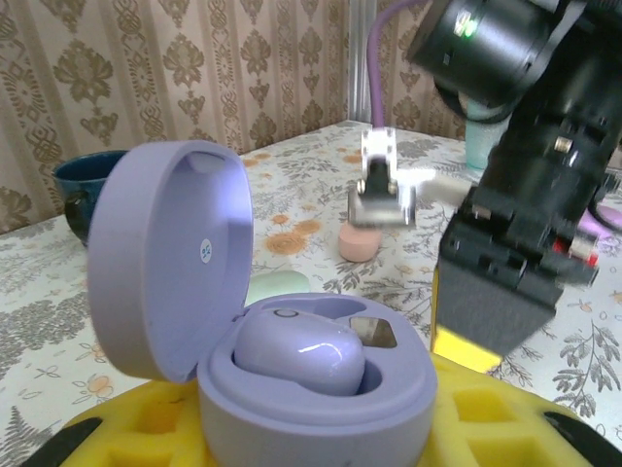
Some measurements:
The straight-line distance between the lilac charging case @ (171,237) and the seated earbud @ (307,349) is 3.3 cm.
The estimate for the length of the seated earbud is 2.1 cm.
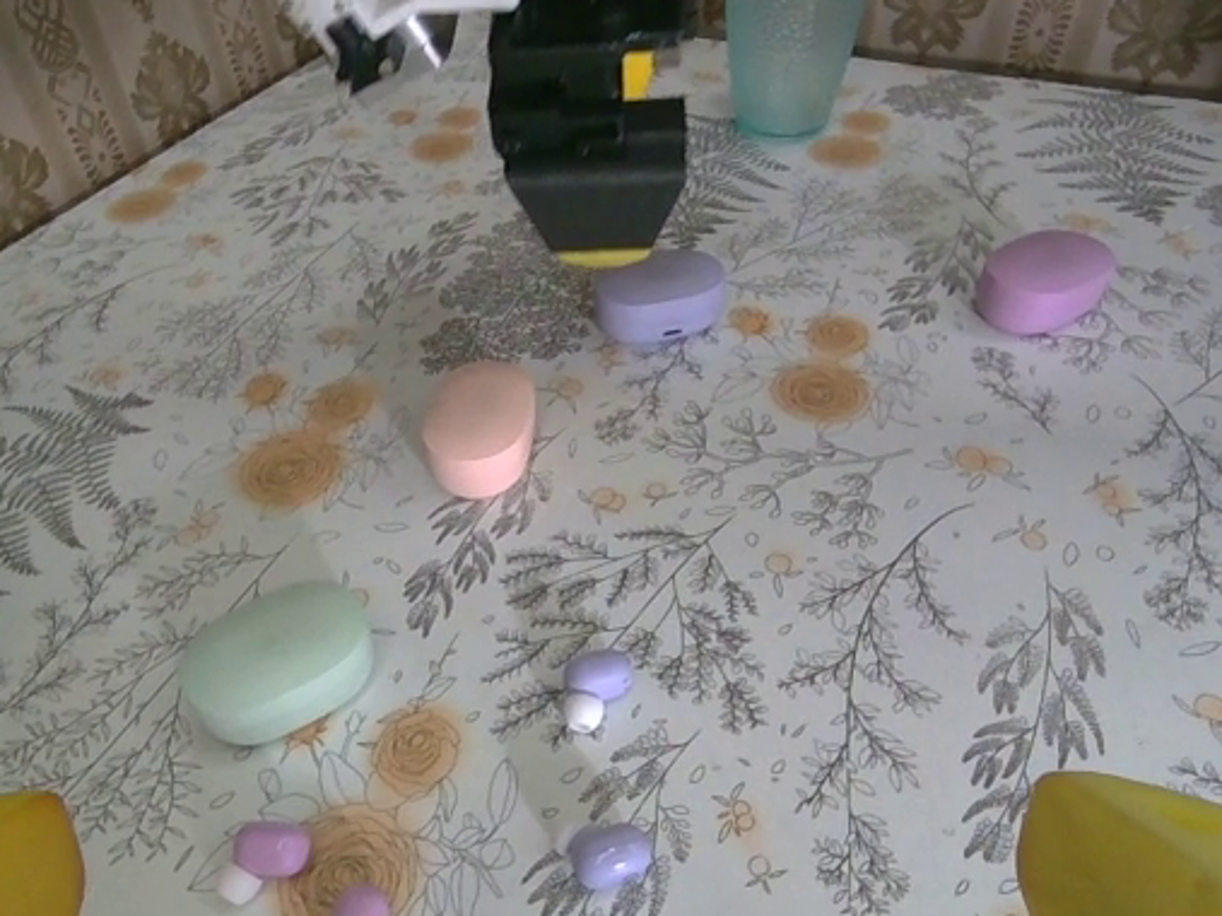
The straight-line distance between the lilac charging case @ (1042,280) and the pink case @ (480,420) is 24.6 cm.
